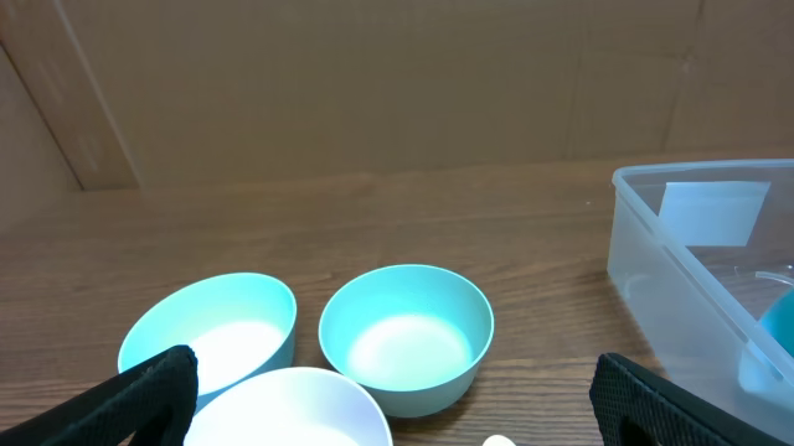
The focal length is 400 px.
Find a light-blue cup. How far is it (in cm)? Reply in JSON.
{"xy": [406, 321], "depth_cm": 33.2}
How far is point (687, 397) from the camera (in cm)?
7.1
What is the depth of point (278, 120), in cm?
57.6
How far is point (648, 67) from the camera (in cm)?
53.5
